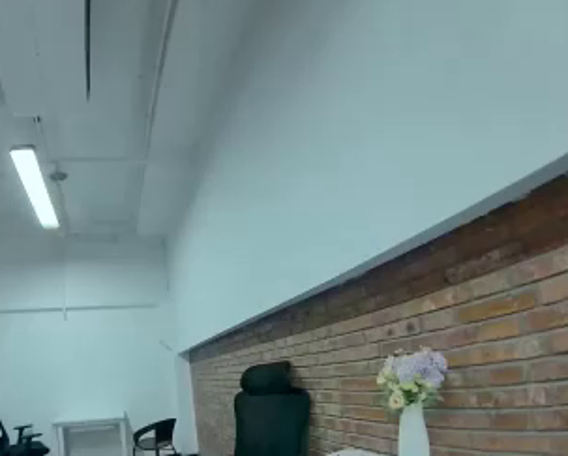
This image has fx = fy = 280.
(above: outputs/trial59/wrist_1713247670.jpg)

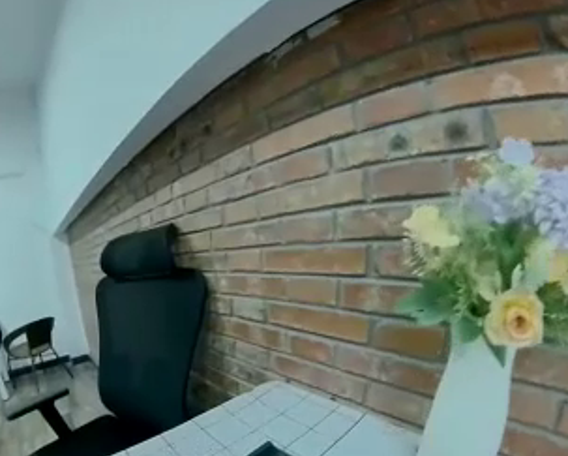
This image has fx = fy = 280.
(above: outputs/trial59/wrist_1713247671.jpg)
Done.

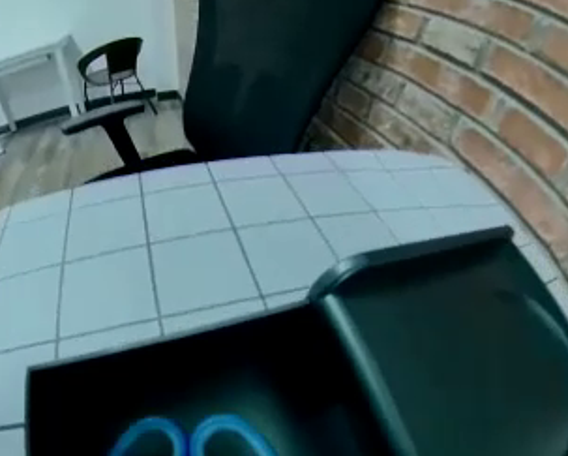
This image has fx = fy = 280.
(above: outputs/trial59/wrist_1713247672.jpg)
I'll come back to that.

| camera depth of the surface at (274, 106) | 2.1 ft |
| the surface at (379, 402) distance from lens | 0.3 ft |
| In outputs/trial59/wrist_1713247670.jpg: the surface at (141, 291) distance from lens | 10.7 ft |
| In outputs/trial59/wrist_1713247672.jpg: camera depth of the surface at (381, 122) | 1.9 ft |
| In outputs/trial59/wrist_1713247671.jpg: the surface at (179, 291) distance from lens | 2.5 ft |
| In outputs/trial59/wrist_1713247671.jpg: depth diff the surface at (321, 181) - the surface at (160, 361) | -0.6 ft |
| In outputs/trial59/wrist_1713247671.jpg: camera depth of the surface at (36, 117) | 7.3 ft |
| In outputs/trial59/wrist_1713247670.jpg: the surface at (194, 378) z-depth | 9.4 ft |
